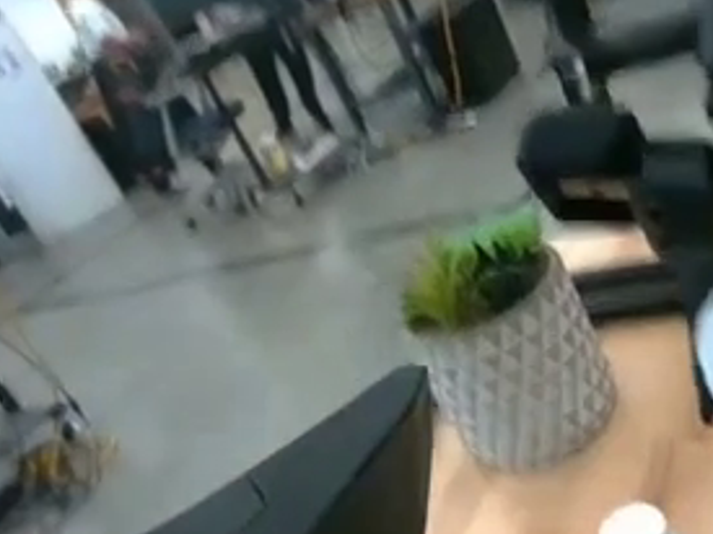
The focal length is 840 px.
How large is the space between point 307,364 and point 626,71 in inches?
86.25

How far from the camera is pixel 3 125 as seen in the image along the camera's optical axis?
523.1 centimetres

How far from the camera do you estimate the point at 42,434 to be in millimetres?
3259

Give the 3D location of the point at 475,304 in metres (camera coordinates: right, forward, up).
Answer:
(0.085, 0.585, -0.026)

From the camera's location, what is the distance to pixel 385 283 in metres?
3.360

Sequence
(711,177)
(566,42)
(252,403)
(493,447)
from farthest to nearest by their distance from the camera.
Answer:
(252,403), (566,42), (493,447), (711,177)

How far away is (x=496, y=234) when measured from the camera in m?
0.595

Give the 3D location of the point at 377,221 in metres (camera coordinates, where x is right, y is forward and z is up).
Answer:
(0.115, 4.066, 0.217)

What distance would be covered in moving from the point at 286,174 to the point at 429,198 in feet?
3.630

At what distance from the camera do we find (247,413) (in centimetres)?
294.0

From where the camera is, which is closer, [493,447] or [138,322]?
[493,447]

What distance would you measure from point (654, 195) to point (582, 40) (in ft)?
2.793

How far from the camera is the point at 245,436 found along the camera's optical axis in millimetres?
2819

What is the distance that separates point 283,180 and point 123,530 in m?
2.538

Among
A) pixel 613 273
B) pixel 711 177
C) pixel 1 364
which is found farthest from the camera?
pixel 1 364

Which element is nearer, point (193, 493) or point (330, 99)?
point (193, 493)

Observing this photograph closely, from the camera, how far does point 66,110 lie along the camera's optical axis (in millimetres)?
5382

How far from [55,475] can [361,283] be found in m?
1.265

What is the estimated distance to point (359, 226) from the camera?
4.109 meters

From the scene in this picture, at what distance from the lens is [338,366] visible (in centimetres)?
293.8

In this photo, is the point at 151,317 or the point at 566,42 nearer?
the point at 566,42

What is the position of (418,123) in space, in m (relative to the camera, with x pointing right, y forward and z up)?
(0.387, 5.055, 0.862)

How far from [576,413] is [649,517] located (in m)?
0.176
